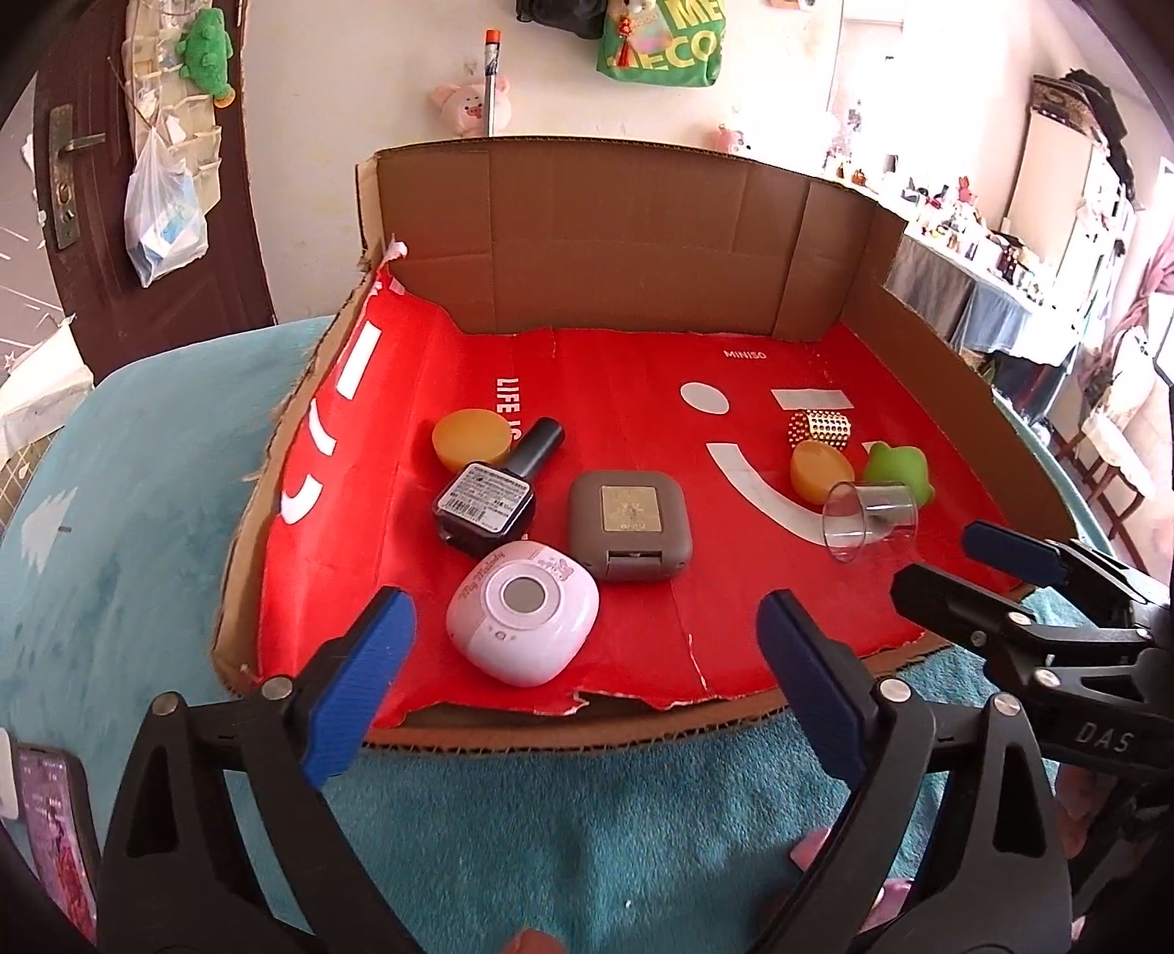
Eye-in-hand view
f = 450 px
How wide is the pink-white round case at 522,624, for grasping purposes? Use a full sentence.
The span of the pink-white round case at 522,624 from edge to edge is 4.5 centimeters.
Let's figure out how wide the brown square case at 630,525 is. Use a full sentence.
Edge to edge, the brown square case at 630,525 spans 4.8 centimeters.
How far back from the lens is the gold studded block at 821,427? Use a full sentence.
In this image, the depth of the gold studded block at 821,427 is roughly 22.8 centimeters.
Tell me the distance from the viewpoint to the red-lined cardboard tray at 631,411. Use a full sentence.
Seen from the camera, the red-lined cardboard tray at 631,411 lies at a depth of 25.3 centimeters.
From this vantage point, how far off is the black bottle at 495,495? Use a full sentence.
From where the picture was taken, the black bottle at 495,495 is about 17.8 centimeters away.
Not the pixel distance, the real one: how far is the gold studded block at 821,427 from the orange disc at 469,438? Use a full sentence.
The actual distance between the gold studded block at 821,427 and the orange disc at 469,438 is close to 18.7 centimeters.
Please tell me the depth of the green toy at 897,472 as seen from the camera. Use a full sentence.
The distance between the camera and the green toy at 897,472 comes out to 19.1 centimeters.
